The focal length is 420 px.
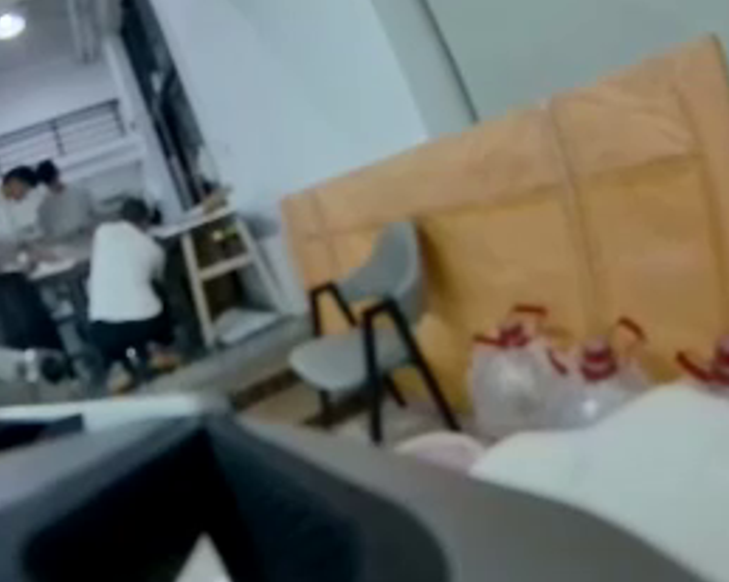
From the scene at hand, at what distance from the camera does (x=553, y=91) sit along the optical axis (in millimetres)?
1129

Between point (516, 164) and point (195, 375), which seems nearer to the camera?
point (516, 164)

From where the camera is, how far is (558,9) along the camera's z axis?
0.991 meters

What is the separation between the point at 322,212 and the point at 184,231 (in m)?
0.747

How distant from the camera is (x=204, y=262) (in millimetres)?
2242

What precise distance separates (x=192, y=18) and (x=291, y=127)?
1.178 m

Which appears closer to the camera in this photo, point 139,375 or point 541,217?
point 541,217

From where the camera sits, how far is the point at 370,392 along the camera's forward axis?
47.79 inches

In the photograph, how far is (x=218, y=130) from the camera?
101.82 inches

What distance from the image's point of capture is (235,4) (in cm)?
174.8

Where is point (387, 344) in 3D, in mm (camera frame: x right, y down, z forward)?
(68, 158, 1332)

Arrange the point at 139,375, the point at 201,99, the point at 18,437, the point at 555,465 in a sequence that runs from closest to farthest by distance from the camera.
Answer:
the point at 18,437
the point at 555,465
the point at 139,375
the point at 201,99

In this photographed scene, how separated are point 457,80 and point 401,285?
68.8cm

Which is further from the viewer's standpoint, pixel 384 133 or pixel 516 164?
pixel 384 133

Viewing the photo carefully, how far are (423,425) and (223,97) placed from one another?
2064 millimetres

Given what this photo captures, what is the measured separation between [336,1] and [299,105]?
1.772 ft

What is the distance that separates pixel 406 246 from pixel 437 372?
22.43 inches

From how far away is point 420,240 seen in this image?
57.96 inches

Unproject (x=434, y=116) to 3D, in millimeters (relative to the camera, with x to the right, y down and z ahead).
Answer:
(238, -523, 1303)

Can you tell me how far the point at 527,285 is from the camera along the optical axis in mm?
1213

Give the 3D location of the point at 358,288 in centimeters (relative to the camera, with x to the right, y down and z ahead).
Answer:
(-1.8, -0.9, 153.9)

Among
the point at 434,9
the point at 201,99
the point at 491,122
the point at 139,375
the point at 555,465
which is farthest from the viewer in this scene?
the point at 201,99

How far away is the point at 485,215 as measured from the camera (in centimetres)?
122.1
